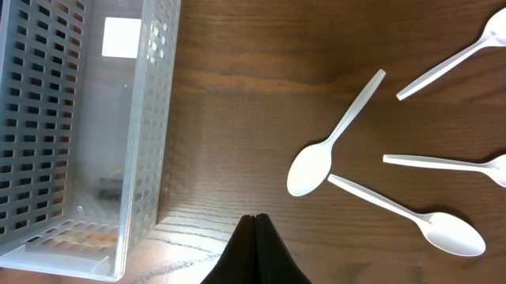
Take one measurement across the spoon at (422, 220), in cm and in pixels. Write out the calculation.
Actual span ~ 17.7 cm
Edge pixels: (331, 174), (484, 251)
Span in pixels = sqrt((484 - 331)**2 + (251 - 174)**2) = 171 px
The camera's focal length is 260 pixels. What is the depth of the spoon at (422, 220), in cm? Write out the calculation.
Distance from the camera = focal length * actual span / span in pixels = 260 * 17.7 / 171 = 26.9 cm
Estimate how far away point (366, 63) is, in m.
0.280
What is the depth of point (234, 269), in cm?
5.7
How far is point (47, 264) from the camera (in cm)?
21.1
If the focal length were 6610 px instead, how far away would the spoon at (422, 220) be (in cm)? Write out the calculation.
Distance from the camera = focal length * actual span / span in pixels = 6610 * 17.7 / 171 = 684.2 cm
